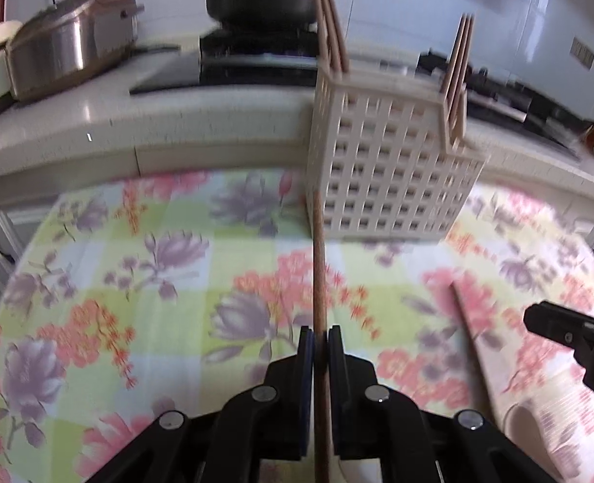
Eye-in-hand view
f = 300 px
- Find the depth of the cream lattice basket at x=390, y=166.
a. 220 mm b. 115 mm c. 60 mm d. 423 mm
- a
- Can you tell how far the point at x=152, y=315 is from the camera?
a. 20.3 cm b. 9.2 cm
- a
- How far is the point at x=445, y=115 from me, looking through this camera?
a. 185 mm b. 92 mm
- a
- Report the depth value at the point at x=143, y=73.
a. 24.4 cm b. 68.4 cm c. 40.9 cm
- c
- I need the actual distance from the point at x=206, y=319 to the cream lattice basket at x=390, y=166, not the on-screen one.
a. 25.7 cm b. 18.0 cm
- b
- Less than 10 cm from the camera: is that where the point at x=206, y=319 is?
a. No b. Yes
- a
